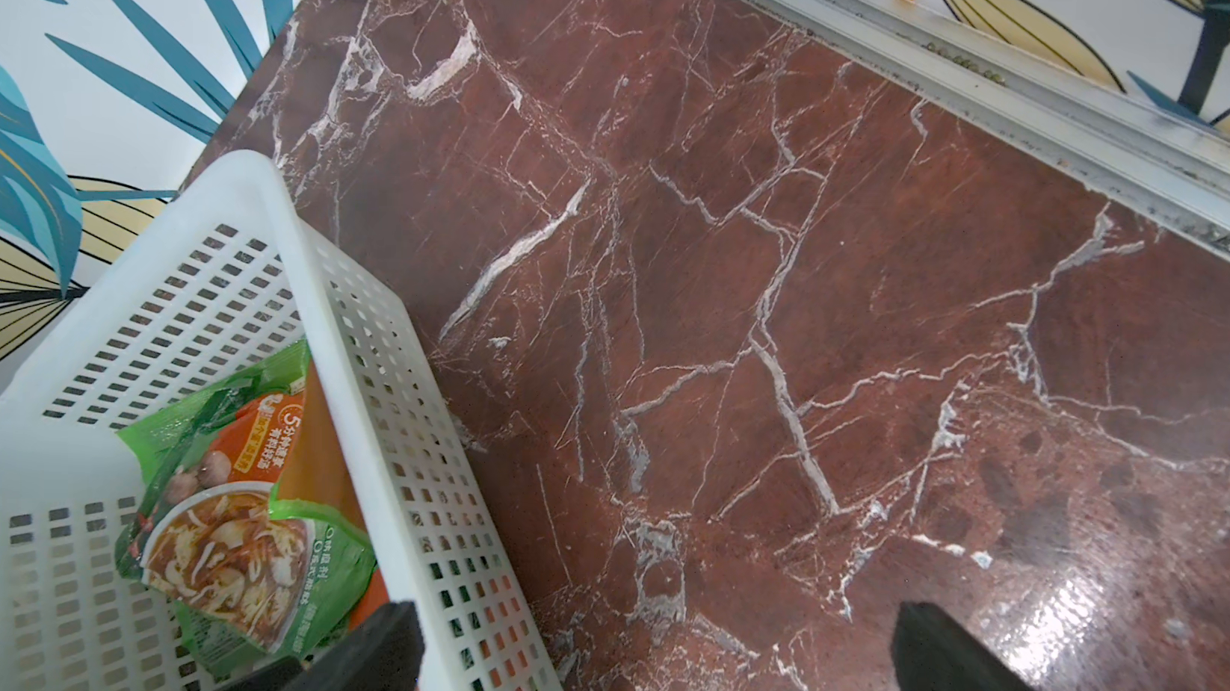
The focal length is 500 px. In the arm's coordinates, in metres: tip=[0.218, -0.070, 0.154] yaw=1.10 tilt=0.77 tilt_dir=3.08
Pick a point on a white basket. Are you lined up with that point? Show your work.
White basket: pixel (75, 658)
Where the gripper would land, going straight down: (772, 535)
Offset right in the picture ≈ -0.350 m
Offset up in the picture ≈ -0.067 m
Picture right, in the arm's axes = (cos(yaw), sin(yaw)) = (cos(1.10), sin(1.10)) = (0.454, 0.891)
Picture up, in the arm's axes = (-sin(yaw), cos(yaw)) = (-0.891, 0.454)
Move = offset right × picture right + offset up × picture up = -0.350 × (0.454, 0.891) + (-0.067) × (-0.891, 0.454) = (-0.099, -0.342) m
Goal = tip + move = (0.218, -0.070) + (-0.099, -0.342) = (0.119, -0.412) m
Distance to move = √((-0.099)² + (-0.342)²) = 0.356 m
Lined up (within 0.02 m)? 0.356 ≥ 0.02, so no
